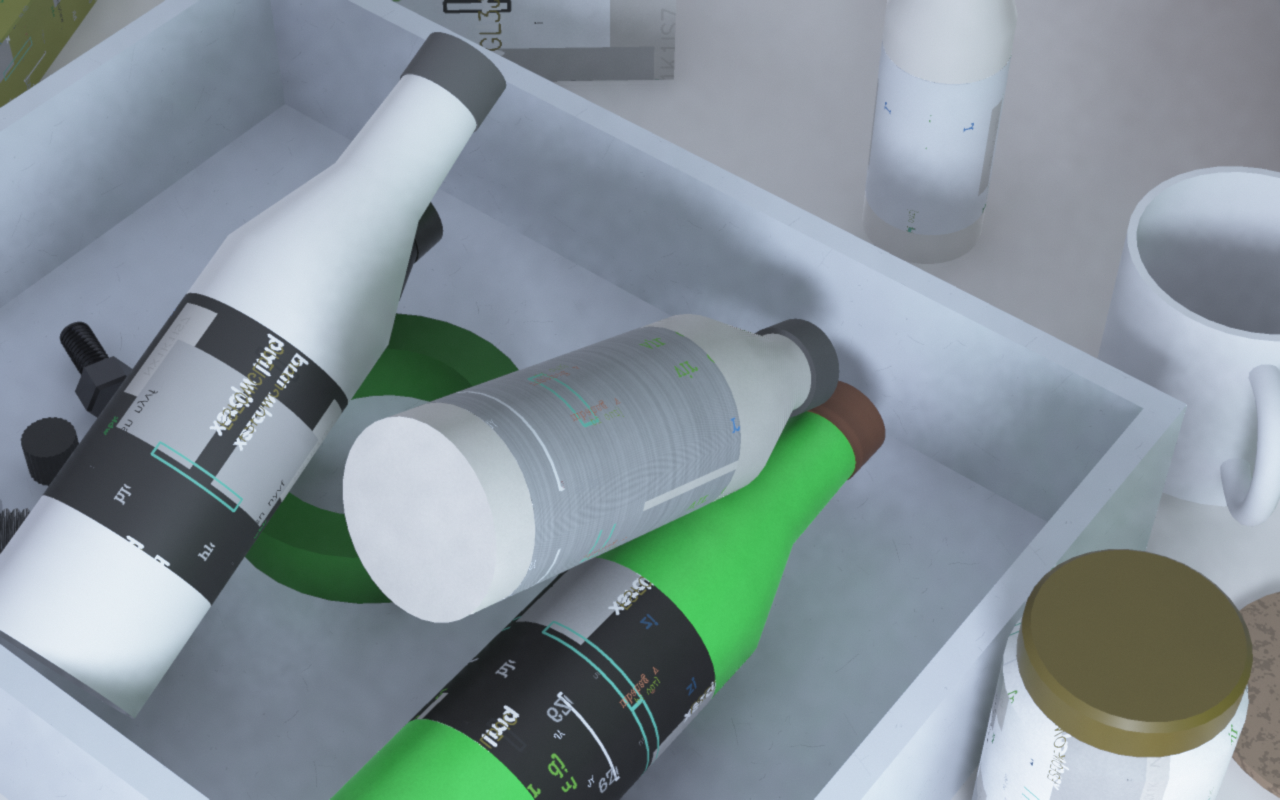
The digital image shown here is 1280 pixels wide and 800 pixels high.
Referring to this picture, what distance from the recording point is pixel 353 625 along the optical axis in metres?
0.712

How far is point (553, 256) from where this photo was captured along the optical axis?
32.77 inches

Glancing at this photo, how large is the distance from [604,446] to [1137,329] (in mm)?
218

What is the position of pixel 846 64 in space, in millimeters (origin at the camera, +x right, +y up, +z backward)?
(87, 141, -918)

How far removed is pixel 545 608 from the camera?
64.8 centimetres

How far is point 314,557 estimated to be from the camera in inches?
27.73

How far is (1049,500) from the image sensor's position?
29.05 inches

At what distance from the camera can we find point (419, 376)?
0.772m

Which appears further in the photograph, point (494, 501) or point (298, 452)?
point (298, 452)

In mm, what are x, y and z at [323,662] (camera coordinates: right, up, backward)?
(-101, -84, -702)

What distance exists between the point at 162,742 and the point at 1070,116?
44.9 cm

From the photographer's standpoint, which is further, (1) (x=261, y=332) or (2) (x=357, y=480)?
(1) (x=261, y=332)

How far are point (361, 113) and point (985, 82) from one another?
24.7 centimetres

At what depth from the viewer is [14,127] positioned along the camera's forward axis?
773mm

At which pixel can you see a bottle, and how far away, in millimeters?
(625, 640), 638 millimeters

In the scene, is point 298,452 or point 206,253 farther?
point 206,253

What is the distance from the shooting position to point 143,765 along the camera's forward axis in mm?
590

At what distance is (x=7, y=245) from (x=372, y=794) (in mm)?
301
